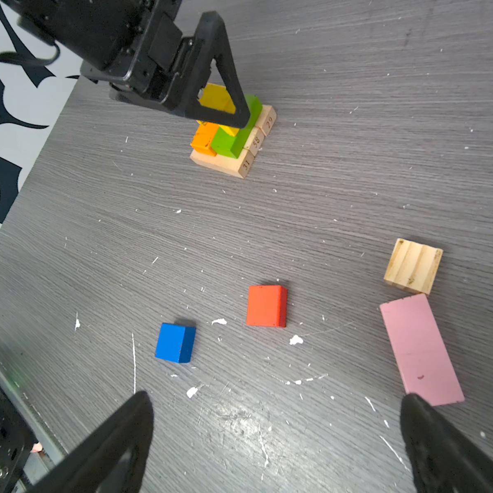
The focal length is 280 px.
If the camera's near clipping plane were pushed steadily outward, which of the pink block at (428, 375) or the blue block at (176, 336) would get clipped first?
The pink block.
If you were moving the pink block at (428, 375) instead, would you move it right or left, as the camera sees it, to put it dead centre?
Left.
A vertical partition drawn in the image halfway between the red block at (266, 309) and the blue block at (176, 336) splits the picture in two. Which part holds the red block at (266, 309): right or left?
Right.
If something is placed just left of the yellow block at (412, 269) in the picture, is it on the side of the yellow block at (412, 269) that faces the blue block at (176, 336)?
Yes.
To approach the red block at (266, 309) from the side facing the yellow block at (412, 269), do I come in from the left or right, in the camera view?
Right.
